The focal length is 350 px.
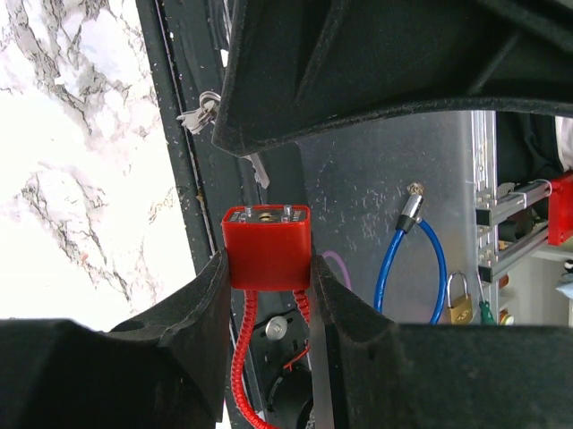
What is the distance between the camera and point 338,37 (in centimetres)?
9.0

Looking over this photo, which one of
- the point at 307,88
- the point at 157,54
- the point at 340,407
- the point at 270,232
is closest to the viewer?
the point at 340,407

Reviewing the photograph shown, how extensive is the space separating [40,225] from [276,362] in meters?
0.286

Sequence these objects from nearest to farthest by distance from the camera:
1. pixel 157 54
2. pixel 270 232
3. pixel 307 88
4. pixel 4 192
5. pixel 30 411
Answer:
pixel 30 411 → pixel 307 88 → pixel 270 232 → pixel 4 192 → pixel 157 54

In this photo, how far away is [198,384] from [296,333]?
0.367 meters

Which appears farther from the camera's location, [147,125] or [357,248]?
[357,248]

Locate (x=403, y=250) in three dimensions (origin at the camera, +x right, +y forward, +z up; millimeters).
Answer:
(176, 540, -49)

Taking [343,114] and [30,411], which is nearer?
[30,411]

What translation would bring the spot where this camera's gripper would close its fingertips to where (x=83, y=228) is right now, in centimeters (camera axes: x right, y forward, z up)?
(-16.8, 14.6, 1.1)

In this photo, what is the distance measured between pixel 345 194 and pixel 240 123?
0.355 m

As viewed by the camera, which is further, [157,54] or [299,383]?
[299,383]

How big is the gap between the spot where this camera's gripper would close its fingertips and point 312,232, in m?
0.289

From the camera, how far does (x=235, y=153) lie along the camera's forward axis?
0.417ft

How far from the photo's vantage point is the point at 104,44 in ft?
0.949

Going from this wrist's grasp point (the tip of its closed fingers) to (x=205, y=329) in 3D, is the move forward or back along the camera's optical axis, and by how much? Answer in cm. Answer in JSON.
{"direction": "back", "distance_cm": 5.8}

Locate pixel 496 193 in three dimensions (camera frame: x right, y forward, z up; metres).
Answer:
(0.396, 0.664, 0.048)

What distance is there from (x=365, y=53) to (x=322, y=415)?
0.328ft

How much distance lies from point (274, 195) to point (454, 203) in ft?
1.234

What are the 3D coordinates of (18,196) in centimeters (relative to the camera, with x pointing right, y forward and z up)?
(-20.9, 26.8, 1.7)

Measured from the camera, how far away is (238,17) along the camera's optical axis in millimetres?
89

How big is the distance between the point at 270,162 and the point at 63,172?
0.648ft

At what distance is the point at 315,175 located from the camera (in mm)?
430

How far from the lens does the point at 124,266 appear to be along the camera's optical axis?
0.317 meters

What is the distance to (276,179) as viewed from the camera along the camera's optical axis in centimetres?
39.7

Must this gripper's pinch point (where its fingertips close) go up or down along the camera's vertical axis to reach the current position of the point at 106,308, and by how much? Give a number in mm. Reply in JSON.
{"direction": "down", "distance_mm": 62}

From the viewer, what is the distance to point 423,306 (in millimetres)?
590

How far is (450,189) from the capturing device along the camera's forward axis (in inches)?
23.71
